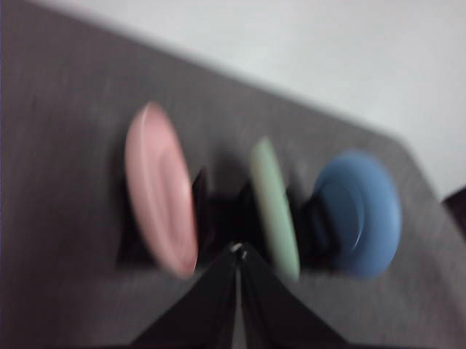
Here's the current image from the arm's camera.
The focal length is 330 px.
**Question:** Does moving the pink plate located at (151, 187) to the image centre require decreasing its x-coordinate?
**Answer:** no

**Question:** Suppose two grippers wait at opposite side edges of the image. Which one, left or right, has the longer reach to the pink plate located at (151, 187)?
**Answer:** right

